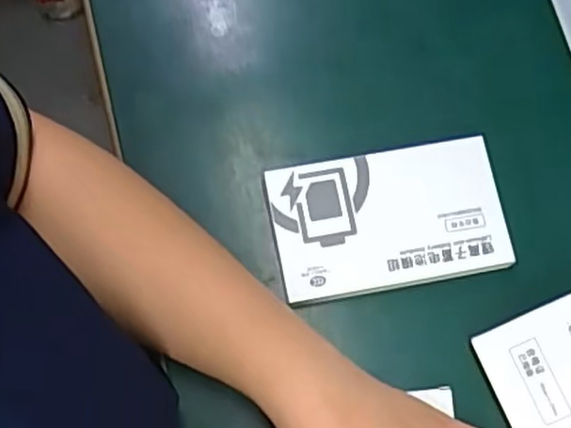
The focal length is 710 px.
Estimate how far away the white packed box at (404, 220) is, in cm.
42.6
